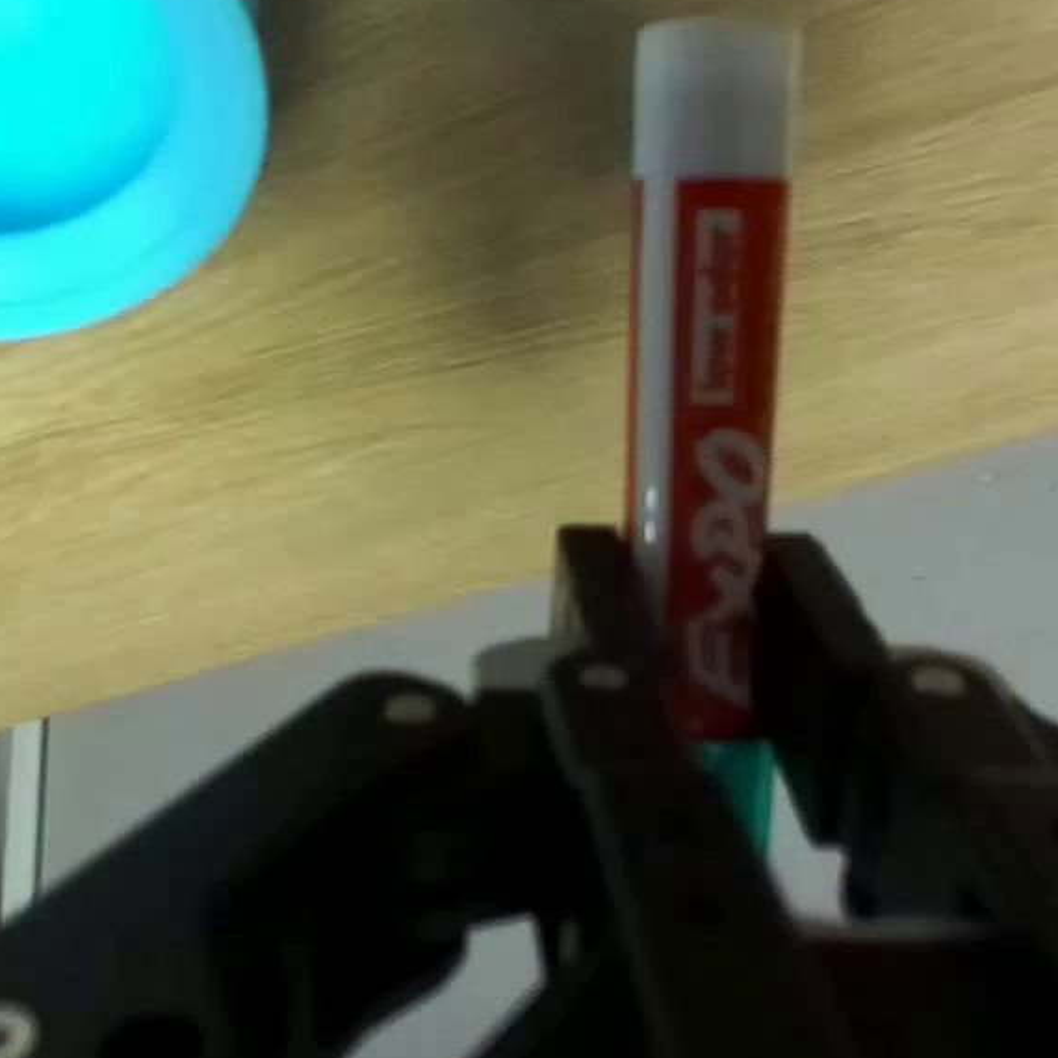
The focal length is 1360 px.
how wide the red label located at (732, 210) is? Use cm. 1.2 centimeters
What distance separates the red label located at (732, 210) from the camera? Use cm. 14.9 centimeters
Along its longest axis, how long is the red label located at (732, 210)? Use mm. 63 millimeters
